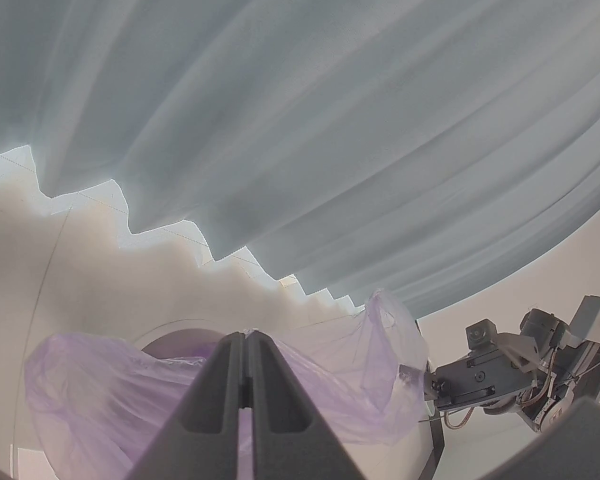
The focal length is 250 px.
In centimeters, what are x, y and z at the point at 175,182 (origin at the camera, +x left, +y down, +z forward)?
(18.8, -8.7, 33.3)

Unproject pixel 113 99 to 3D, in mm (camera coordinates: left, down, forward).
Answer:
(205, -159, 195)

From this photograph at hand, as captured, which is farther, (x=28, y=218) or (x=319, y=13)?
(x=28, y=218)

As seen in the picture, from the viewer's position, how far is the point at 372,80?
1.010 ft

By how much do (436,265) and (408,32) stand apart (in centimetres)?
88.3

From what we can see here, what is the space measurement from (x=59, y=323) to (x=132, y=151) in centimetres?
30.3

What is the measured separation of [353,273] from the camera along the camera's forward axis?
759mm

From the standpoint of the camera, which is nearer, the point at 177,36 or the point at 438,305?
the point at 177,36

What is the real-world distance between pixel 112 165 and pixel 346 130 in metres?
0.398

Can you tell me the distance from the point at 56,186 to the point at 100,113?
180 mm

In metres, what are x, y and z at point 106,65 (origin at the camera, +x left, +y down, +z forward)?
(0.176, -0.166, 0.148)

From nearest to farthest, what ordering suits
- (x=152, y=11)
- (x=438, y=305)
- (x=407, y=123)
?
(x=152, y=11), (x=407, y=123), (x=438, y=305)

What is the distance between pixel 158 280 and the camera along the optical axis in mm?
433

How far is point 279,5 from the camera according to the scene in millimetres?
200

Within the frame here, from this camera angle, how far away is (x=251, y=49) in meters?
0.227

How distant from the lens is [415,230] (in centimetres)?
66.8

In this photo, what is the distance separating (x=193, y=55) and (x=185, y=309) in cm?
45.1

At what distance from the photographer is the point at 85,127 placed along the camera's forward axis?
20.0 cm

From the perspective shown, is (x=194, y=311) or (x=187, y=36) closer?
(x=187, y=36)

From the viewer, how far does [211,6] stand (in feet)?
0.549

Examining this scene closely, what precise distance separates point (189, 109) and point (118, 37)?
13.7 cm

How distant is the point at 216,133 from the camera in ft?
0.933

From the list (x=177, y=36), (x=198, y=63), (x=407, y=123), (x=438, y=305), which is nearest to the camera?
(x=177, y=36)
